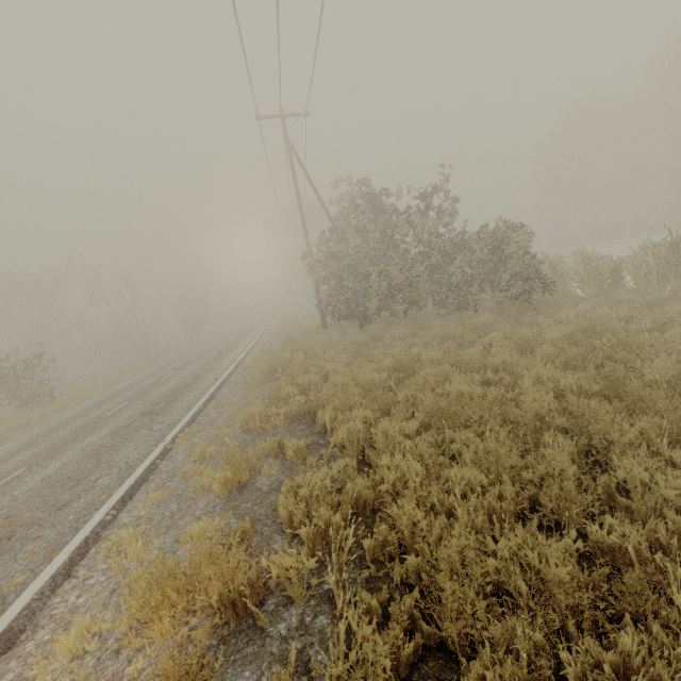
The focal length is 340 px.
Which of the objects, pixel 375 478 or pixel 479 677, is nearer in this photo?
pixel 479 677

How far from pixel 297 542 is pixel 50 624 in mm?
2671

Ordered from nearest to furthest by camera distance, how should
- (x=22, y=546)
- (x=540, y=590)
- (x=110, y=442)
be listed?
1. (x=540, y=590)
2. (x=22, y=546)
3. (x=110, y=442)

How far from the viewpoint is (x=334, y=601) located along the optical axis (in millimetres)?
3080

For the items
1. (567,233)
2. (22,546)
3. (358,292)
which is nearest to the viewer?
(22,546)

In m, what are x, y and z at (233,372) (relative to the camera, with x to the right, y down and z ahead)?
(-4.64, 1.41, 14.77)

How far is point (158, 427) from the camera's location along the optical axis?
9.08 m

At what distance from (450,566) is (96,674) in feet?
10.5

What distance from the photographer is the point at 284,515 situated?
13.0 ft

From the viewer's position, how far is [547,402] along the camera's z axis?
478cm

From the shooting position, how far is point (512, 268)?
11.7 m

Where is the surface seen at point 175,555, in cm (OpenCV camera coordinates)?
(-203, 264, 417)

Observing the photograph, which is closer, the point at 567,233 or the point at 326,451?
the point at 326,451

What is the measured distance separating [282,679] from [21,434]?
1627 cm

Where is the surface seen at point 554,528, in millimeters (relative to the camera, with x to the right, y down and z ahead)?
(2147, 1881, 3410)

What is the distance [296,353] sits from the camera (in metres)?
14.2

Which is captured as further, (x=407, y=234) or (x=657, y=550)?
(x=407, y=234)

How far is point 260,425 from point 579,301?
1003 cm

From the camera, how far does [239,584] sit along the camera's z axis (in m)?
3.08

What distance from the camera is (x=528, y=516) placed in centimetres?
359

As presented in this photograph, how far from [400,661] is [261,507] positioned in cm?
277
